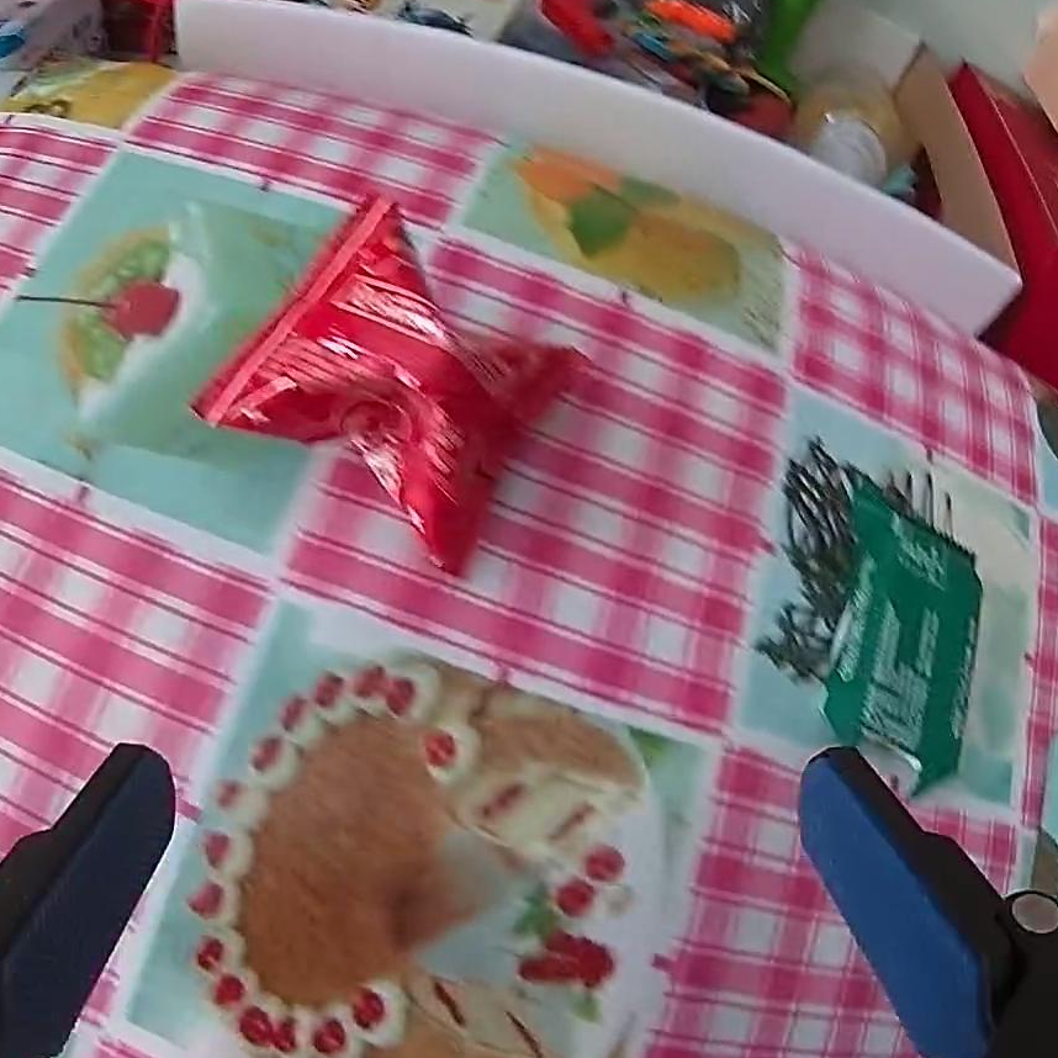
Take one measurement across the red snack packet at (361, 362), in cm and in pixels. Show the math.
Real size ~ 7.0 cm
Endpoints: (285, 301), (501, 474)
Size in pixels = sqrt((501 - 285)**2 + (474 - 301)**2) = 277 px
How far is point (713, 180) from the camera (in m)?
0.279
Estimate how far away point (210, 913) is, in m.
0.153
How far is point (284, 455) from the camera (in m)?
0.205
